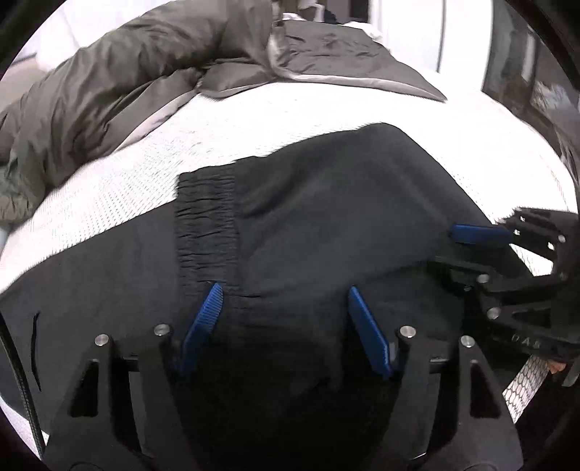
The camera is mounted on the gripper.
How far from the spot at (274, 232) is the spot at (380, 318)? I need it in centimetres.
~9.0 centimetres
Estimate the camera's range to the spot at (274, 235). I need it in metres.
The depth is 0.148 metres.
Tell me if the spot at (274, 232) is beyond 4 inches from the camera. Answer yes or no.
Yes.
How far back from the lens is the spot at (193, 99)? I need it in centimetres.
47.9 centimetres or so.
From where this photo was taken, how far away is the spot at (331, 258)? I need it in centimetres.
Estimated at 13.9 centimetres.
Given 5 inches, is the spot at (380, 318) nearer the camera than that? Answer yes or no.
Yes.
